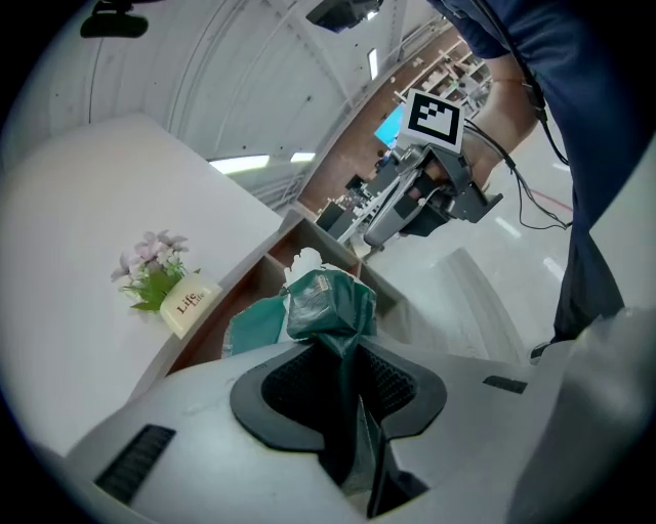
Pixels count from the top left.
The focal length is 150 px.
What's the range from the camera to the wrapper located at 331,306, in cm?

9.7 centimeters

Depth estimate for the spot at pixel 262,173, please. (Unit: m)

2.776 meters

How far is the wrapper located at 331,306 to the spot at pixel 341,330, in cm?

1.6 centimeters

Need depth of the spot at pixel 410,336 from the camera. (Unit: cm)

49.4 centimeters

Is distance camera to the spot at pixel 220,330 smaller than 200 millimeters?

No

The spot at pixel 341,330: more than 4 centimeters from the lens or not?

Yes

